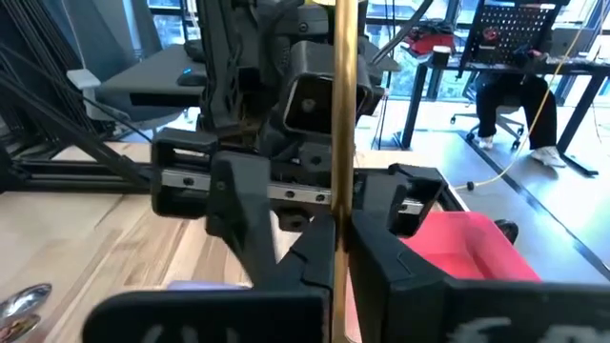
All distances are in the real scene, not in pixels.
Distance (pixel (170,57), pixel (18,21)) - 1.90m
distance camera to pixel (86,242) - 0.41m
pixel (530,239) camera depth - 1.73m
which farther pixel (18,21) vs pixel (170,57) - pixel (18,21)
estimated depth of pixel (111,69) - 1.88m
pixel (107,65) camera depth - 1.85m
